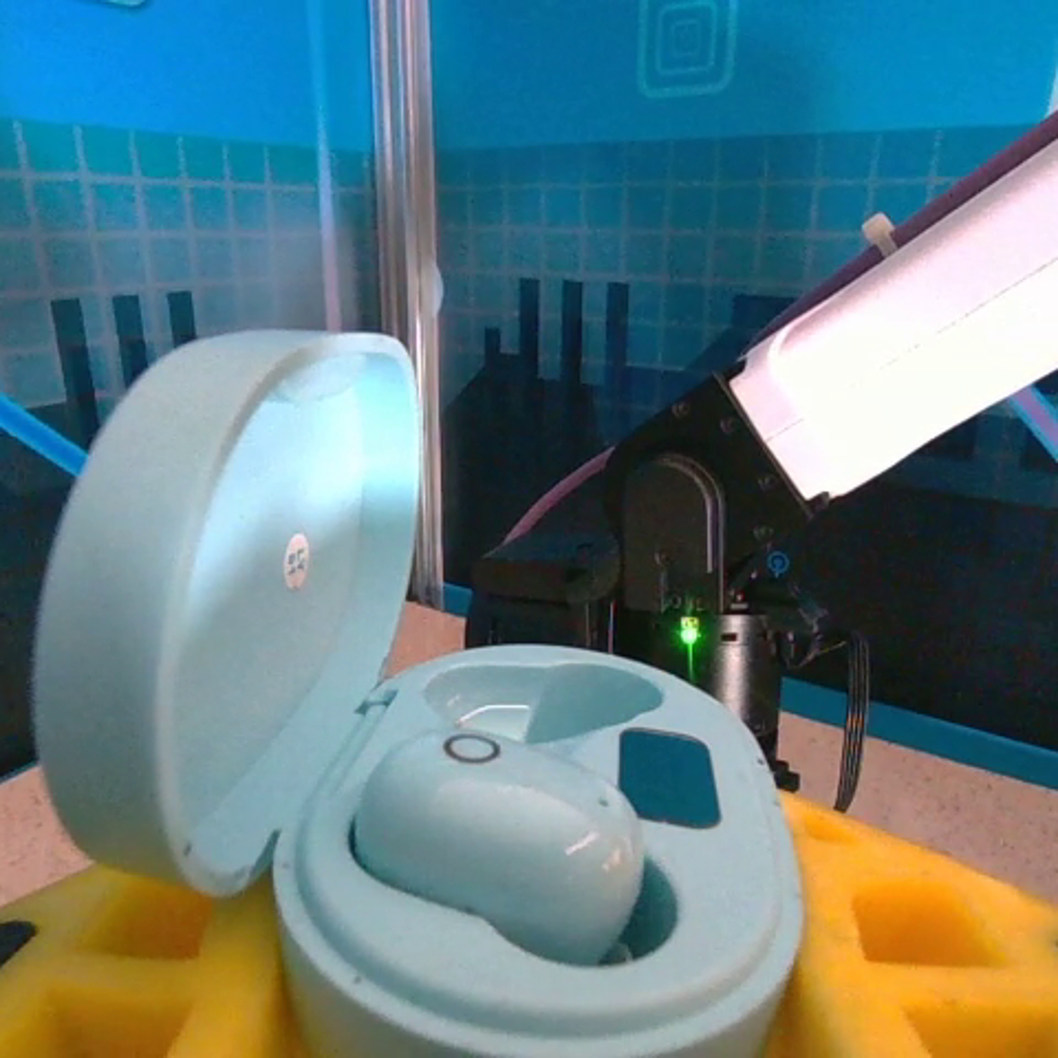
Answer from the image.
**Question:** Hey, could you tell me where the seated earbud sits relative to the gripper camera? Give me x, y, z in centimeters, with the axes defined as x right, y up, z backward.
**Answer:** (-0.2, -1.9, -5.4)

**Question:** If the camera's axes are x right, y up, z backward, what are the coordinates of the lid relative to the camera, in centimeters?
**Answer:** (-2.3, -0.5, -6.6)

